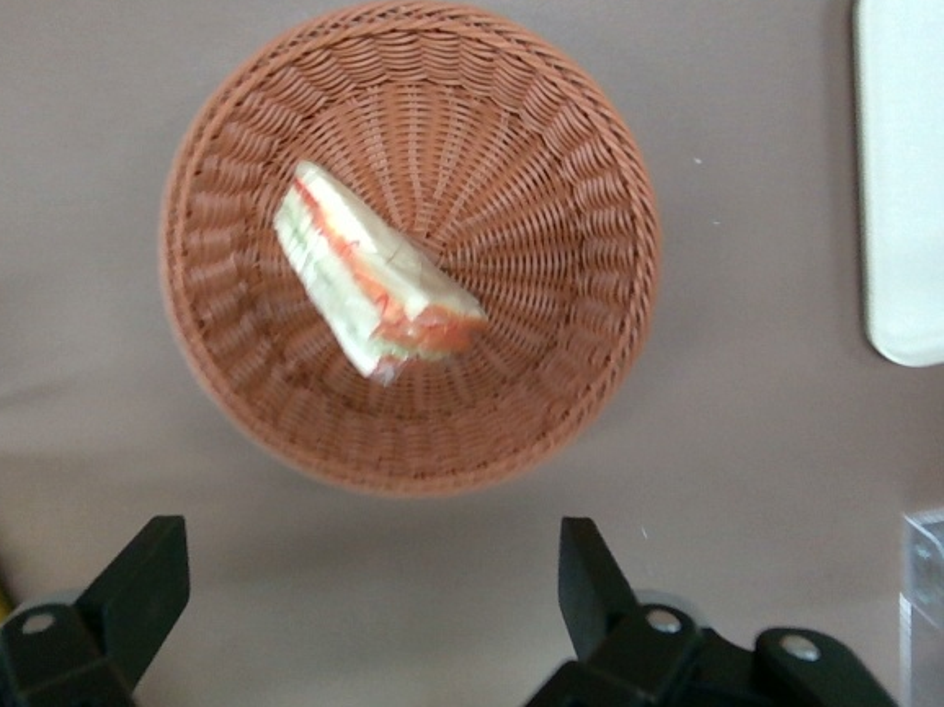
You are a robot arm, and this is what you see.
The basket at 554,168 and the sandwich: which one is farther from the gripper's fingertips?
the basket

Keeping the gripper fixed, does the tray at 905,168 need to slide rightward to come in line with it? True or false?
false

